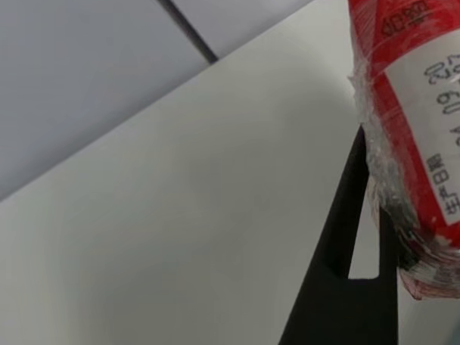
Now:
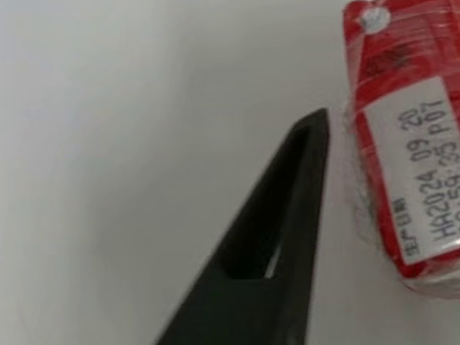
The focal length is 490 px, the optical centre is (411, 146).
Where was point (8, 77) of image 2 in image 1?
out of view
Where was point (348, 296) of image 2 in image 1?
out of view
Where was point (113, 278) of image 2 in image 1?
out of view
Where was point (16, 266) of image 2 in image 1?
out of view
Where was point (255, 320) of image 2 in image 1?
on the gripper
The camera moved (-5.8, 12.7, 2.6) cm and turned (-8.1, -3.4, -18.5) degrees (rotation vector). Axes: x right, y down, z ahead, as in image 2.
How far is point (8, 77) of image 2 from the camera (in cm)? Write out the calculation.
Same point in image 1: out of view, so can't triangulate
Estimated depth ≈ 18.3 cm
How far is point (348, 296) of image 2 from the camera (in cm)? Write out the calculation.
Same point in image 1: out of view, so can't triangulate
Estimated depth ≈ 15.1 cm
